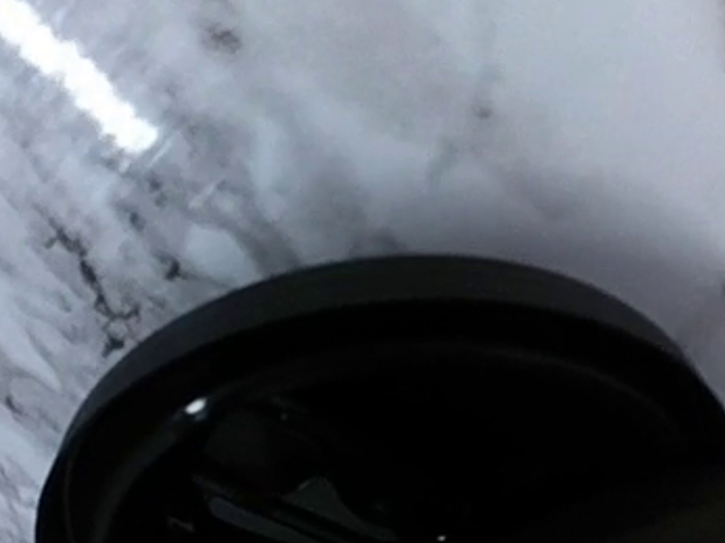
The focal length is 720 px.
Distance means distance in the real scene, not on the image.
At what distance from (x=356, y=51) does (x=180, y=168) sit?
24 mm

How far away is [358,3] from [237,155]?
0.072 ft

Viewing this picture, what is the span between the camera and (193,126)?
0.259ft

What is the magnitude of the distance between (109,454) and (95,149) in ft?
0.115

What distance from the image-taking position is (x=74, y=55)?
0.075 meters

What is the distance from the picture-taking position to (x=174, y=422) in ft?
0.231

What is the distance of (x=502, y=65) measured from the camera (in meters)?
0.075

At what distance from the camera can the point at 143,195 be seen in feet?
0.272

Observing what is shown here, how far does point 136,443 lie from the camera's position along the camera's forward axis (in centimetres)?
7.1

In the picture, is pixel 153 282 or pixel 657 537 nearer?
pixel 657 537

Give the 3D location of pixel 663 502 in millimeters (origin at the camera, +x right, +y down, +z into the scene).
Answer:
(33, 25, 72)

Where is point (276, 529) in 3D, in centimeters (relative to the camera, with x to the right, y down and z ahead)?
(-1.2, 3.4, 9.2)

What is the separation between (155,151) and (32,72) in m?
0.018

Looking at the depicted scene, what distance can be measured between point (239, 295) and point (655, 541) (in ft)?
0.167

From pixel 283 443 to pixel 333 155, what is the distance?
0.035m

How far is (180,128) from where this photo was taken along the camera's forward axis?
0.079m

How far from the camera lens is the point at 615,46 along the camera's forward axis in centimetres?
7.4

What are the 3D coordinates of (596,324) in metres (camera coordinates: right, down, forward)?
(0.024, 0.005, 0.071)

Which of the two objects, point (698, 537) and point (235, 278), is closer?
point (698, 537)

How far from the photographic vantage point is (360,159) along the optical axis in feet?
0.265
